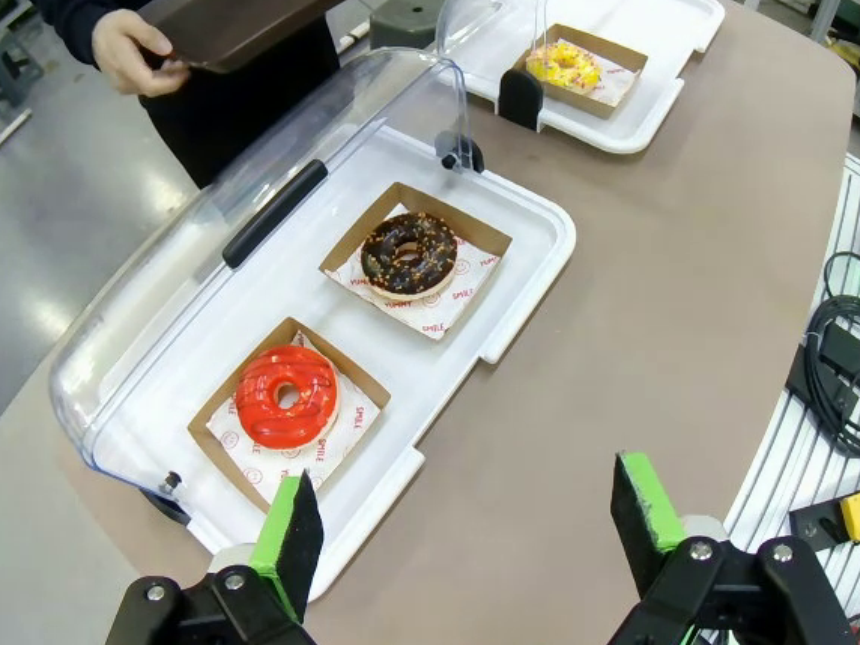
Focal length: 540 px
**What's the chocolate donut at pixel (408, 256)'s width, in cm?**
9.1 cm

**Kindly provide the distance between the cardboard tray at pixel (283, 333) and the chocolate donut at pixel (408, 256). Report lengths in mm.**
138 mm

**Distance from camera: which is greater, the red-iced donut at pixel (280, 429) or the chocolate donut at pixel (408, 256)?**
the chocolate donut

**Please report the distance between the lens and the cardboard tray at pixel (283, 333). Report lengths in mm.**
484 mm

